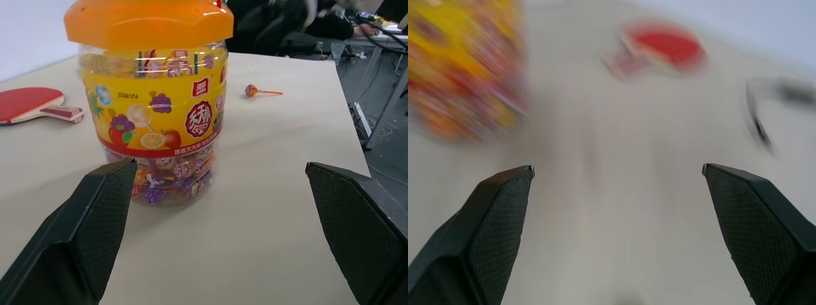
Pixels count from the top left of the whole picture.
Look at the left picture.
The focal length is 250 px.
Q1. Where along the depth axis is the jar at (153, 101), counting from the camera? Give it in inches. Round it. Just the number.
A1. 8

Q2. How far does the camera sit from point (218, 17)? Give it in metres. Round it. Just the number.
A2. 0.18

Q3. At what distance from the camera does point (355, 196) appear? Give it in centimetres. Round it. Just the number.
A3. 7

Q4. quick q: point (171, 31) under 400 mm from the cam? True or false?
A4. true

